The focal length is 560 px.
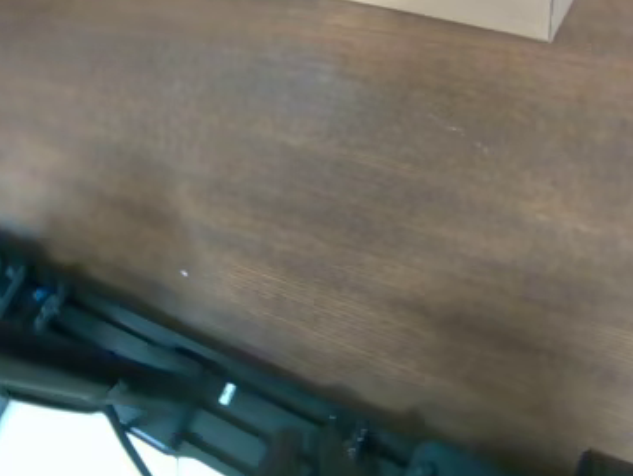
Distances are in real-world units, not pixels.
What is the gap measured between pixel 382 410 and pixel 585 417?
4.03 inches

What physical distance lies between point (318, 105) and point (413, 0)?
0.099m

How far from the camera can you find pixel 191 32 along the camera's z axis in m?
0.483

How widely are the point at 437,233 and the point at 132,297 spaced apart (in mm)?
214

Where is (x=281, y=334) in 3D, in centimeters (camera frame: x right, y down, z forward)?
(-2.2, 5.9, 34.8)

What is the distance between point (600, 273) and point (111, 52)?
1.434ft

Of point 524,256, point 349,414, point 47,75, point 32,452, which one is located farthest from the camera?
point 47,75

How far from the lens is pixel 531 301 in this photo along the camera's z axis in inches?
12.15

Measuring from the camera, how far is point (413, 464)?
0.272 m

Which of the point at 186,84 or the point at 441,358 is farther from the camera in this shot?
the point at 186,84

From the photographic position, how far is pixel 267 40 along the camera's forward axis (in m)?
0.450

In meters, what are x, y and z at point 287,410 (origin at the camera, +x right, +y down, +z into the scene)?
(-0.016, 0.095, 0.310)

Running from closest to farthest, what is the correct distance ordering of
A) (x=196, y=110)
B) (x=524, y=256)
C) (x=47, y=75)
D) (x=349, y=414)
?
1. (x=349, y=414)
2. (x=524, y=256)
3. (x=196, y=110)
4. (x=47, y=75)

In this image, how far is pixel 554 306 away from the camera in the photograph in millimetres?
304

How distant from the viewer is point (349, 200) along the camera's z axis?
369 millimetres

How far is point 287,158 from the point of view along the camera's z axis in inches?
15.68

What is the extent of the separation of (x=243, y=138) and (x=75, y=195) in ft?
0.493

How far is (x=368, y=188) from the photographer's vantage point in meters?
0.368

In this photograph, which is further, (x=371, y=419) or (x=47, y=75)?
(x=47, y=75)

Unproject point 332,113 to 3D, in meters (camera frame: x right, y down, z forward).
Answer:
(0.011, -0.088, 0.401)

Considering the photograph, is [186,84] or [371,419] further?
[186,84]

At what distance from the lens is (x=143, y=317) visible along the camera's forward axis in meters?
0.365

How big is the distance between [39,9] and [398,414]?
1.761ft
